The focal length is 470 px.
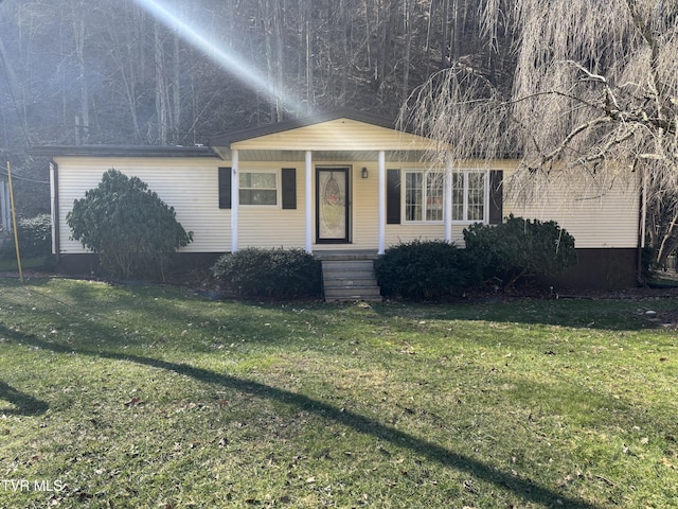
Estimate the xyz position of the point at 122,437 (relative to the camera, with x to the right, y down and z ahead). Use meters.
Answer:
(-1.58, 1.34, 3.46)

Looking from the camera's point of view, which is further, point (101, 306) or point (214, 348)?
point (101, 306)

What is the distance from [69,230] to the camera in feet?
36.9

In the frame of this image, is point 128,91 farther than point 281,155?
Yes

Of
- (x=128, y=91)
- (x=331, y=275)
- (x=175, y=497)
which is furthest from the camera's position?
(x=128, y=91)

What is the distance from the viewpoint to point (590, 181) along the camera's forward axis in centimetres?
886

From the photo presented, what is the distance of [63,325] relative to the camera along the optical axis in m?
6.82

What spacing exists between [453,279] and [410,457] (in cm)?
631

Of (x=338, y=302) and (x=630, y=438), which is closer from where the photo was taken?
(x=630, y=438)

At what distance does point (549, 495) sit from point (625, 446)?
0.99 meters

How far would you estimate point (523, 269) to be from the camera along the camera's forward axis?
9891 millimetres

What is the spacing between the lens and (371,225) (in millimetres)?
12273

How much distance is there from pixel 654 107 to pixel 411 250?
15.3 ft

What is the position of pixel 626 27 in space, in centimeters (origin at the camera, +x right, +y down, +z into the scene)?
(393, -310, 646)

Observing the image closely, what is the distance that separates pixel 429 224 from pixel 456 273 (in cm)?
288

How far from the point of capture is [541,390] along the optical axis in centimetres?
443

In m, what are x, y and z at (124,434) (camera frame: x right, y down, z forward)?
(-1.59, 1.33, 3.51)

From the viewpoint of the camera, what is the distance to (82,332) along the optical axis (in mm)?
6516

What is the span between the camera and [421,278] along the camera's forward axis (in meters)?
9.14

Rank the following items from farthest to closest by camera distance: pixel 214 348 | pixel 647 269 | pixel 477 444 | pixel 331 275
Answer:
pixel 647 269 → pixel 331 275 → pixel 214 348 → pixel 477 444

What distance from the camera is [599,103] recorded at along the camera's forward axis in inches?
259

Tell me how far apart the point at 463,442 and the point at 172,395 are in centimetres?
254

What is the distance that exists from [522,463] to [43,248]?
14.7 meters
